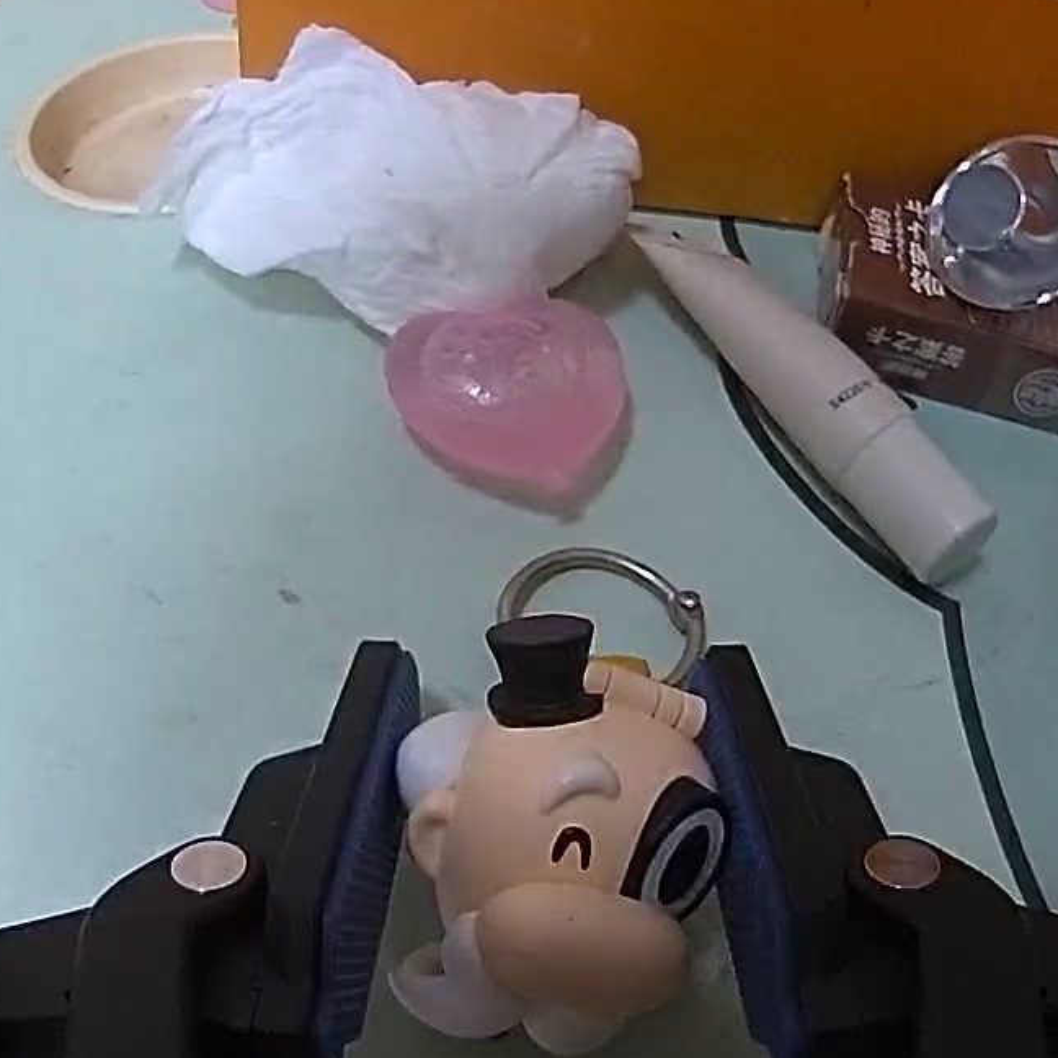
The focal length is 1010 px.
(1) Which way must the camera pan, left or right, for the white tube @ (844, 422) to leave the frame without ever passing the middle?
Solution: Left
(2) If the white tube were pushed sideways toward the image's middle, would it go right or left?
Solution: Left
